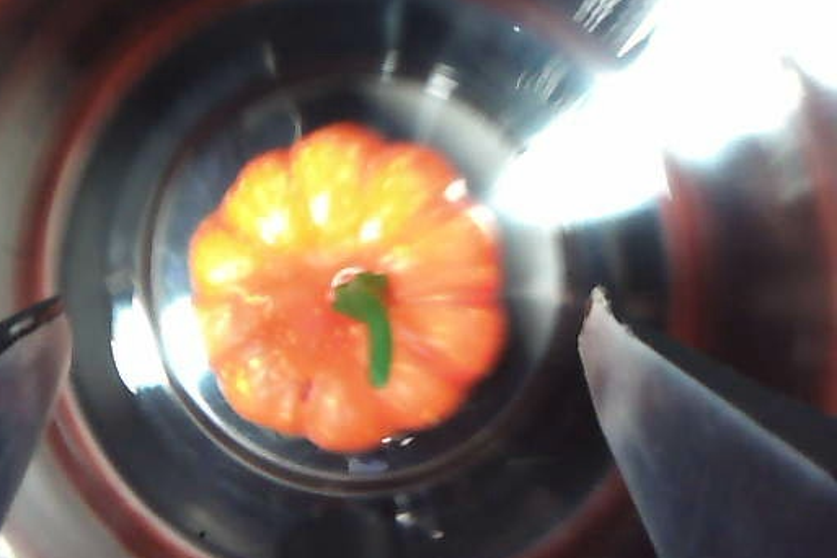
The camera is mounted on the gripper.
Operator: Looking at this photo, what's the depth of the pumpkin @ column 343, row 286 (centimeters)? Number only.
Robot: 16.0
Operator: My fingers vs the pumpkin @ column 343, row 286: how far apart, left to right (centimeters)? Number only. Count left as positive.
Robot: -0.4
